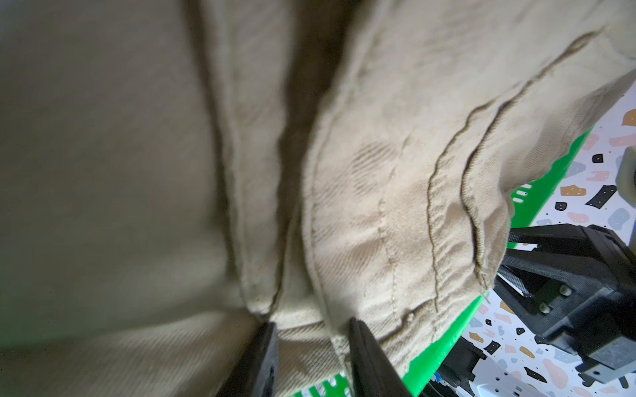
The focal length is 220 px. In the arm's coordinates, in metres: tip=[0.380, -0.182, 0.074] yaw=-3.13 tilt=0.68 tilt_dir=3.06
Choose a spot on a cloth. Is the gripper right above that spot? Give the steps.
Cloth: at (332, 215)
Going straight down, the gripper lands at: (315, 327)
Error right in the image: about 0.009 m
Error up in the image: about 0.050 m
Image right, in the arm's axes = (cos(yaw), sin(yaw)) = (cos(-3.13), sin(-3.13)) = (-1.000, -0.012)
Image up, in the arm's axes = (-sin(yaw), cos(yaw)) = (0.012, -1.000)
Move = error right * image right + error up * image up = 0.009 * (-1.000, -0.012) + 0.050 * (0.012, -1.000) = (-0.008, -0.050) m
Target = tip + move = (0.380, -0.182) + (-0.008, -0.050) = (0.372, -0.232) m
Distance to move = sqrt((-0.008)^2 + (-0.050)^2) = 0.051 m
Lined up (within 0.02 m)? 0.051 >= 0.02, so no
